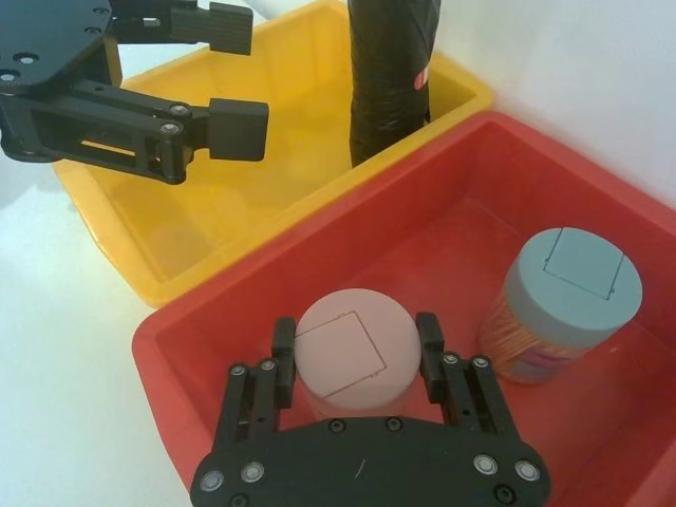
Find a grey-blue lid and give the pixel. Format: JSON
=> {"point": [565, 299]}
Pixel [615, 41] or pixel [202, 161], which one's closer? Format: JSON
=> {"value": "pixel [615, 41]"}
is the camera less than 100 mm away from the pink lid
Format: JSON
=> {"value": false}
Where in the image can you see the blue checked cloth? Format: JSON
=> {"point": null}
